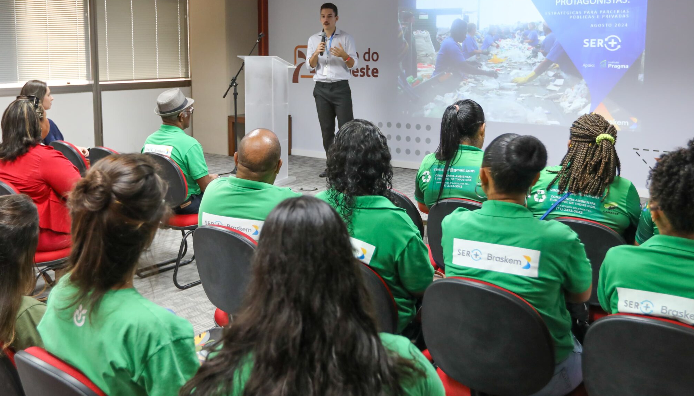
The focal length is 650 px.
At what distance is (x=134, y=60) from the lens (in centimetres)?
877

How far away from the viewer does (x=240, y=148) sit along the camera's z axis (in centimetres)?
268

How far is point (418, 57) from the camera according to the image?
26.1ft

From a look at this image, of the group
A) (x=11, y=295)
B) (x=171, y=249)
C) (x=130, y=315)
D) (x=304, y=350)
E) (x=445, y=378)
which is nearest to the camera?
(x=304, y=350)

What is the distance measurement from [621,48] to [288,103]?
3923 mm

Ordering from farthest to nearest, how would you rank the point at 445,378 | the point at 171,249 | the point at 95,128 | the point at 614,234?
1. the point at 95,128
2. the point at 171,249
3. the point at 614,234
4. the point at 445,378

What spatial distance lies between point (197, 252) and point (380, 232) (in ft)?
2.76

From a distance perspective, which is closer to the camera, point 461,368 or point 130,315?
point 130,315

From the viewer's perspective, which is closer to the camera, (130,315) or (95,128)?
(130,315)

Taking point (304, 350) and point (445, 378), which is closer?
point (304, 350)

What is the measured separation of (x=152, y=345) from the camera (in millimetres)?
1264

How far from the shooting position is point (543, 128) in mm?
7251

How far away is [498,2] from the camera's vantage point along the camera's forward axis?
23.7 feet

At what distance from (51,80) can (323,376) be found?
803 centimetres

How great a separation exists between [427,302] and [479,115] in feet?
5.59

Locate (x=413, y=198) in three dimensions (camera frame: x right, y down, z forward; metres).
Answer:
(0.69, 0.00, 6.83)

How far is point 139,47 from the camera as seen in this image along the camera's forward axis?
28.9 ft

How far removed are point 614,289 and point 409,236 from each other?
613 mm

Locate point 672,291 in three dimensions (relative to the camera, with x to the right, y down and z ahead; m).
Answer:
(0.81, 0.23, 1.64)

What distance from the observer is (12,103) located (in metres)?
3.36

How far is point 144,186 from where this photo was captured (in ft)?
4.51

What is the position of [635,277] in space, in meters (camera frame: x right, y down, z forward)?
(0.74, 0.20, 1.68)

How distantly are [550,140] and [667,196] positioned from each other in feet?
18.7
